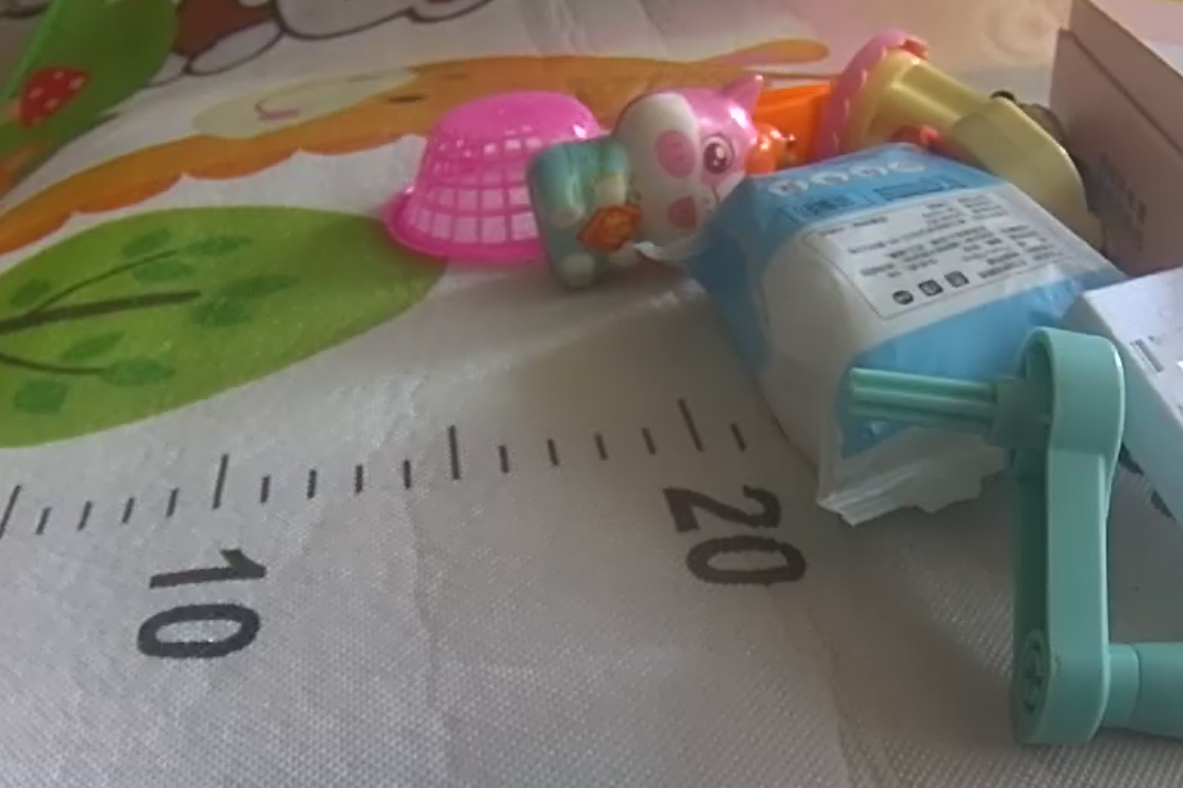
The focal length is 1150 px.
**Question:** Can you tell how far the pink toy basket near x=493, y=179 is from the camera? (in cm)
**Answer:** 30.4 cm.

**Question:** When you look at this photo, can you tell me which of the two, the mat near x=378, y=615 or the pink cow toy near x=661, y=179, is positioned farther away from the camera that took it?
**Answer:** The pink cow toy.

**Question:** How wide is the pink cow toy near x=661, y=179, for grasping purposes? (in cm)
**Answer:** 6.0 cm.

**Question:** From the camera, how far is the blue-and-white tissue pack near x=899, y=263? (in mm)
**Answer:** 215 mm.

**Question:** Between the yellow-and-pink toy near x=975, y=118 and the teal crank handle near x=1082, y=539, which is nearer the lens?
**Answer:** The teal crank handle.

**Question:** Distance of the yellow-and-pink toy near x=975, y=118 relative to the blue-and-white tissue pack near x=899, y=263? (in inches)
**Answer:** 2.8 in.

